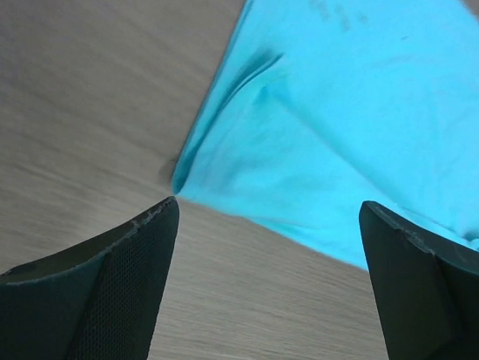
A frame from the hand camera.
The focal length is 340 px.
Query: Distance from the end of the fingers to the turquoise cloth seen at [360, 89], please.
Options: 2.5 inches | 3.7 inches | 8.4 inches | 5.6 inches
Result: 8.4 inches
